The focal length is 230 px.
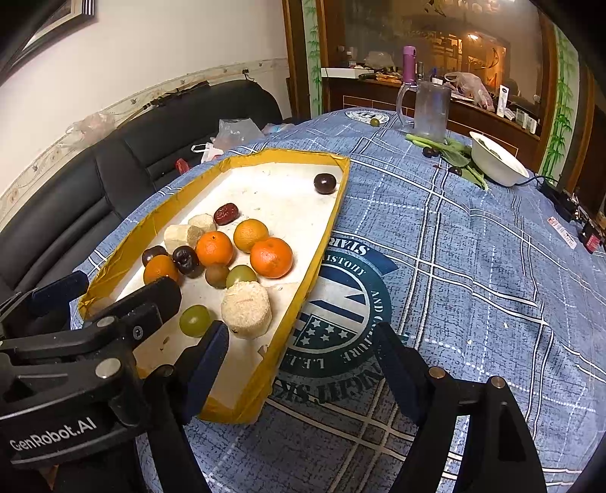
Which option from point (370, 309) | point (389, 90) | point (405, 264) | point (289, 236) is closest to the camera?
point (370, 309)

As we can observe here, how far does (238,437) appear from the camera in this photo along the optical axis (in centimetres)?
11.5

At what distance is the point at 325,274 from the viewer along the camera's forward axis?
201 mm

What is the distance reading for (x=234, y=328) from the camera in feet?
0.48

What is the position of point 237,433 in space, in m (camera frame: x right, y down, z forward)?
(-0.040, 0.111, 0.117)

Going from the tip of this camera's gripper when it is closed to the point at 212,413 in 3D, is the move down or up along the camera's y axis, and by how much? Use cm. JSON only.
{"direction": "down", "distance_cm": 3.7}

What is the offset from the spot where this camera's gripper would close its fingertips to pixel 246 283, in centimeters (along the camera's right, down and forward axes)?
(-3.8, -2.1, 3.3)

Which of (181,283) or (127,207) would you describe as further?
(127,207)

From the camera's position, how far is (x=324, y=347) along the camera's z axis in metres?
0.16

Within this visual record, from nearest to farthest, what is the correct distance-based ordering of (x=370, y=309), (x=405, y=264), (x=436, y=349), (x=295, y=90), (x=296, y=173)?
(x=436, y=349), (x=370, y=309), (x=405, y=264), (x=296, y=173), (x=295, y=90)

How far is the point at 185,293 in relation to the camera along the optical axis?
0.19 metres

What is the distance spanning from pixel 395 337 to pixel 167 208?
0.863ft

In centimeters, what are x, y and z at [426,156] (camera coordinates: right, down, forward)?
(24.6, -20.4, 36.9)

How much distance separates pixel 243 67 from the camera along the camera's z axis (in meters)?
1.07

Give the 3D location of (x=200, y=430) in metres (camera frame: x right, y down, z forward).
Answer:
(-0.066, 0.113, 0.115)

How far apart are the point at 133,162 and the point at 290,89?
1.20 meters

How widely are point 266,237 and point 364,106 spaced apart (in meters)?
1.21

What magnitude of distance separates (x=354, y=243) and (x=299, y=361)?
0.407ft

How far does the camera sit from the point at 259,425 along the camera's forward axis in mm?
121

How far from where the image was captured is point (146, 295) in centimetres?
7.8

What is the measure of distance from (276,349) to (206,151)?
100.7 centimetres

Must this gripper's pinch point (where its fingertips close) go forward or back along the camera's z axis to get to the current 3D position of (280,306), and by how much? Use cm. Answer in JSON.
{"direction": "forward", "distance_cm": 5.1}

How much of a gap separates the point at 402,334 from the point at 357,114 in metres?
0.60

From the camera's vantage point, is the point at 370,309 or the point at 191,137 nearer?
the point at 370,309

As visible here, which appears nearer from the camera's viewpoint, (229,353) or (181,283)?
(229,353)

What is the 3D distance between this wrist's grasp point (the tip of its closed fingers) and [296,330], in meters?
0.04

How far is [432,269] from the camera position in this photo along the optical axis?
0.19 m
